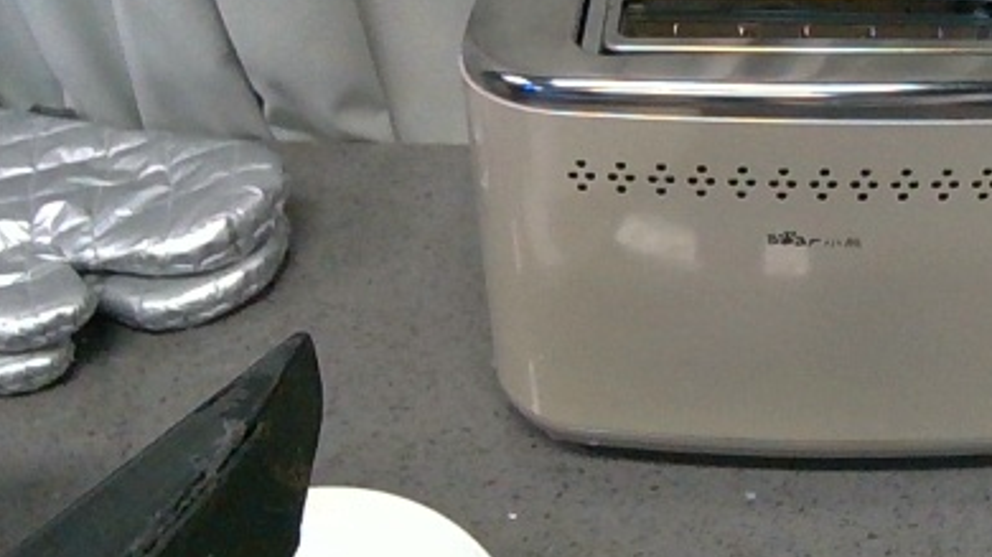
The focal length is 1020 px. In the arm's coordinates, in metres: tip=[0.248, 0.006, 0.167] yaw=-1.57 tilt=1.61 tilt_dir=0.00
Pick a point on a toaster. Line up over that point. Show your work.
Toaster: pixel (812, 179)
Where the gripper would land: below the picture
Error right in the picture: about 0.047 m
Error up in the picture: about 0.210 m
Picture right, in the arm's axes = (cos(yaw), sin(yaw)) = (cos(-1.57), sin(-1.57)) = (0.001, -1.000)
Picture up, in the arm's axes = (-sin(yaw), cos(yaw)) = (1.000, 0.001)
Move = error right * picture right + error up * picture up = 0.047 * (0.001, -1.000) + 0.210 * (1.000, 0.001) = (0.210, -0.047) m
New position = tip + move = (0.248, 0.006) + (0.210, -0.047) = (0.458, -0.041) m
Length of the move = sqrt(0.210^2 + (-0.047)^2) = 0.215 m
Lined up to begin with (within 0.02 m)? 0.215 >= 0.02, so no
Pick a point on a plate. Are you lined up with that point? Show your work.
Plate: pixel (375, 555)
Where the gripper would land: below the picture
Error right in the picture: about -0.110 m
Error up in the picture: about 0.176 m
Picture right, in the arm's axes = (cos(yaw), sin(yaw)) = (cos(-1.57), sin(-1.57)) = (0.001, -1.000)
Picture up, in the arm's axes = (-sin(yaw), cos(yaw)) = (1.000, 0.001)
Move = error right * picture right + error up * picture up = -0.110 * (0.001, -1.000) + 0.176 * (1.000, 0.001) = (0.176, 0.110) m
New position = tip + move = (0.248, 0.006) + (0.176, 0.110) = (0.424, 0.116) m
Length of the move = sqrt(0.176^2 + 0.110^2) = 0.208 m
Lined up (within 0.02 m)? 0.208 >= 0.02, so no
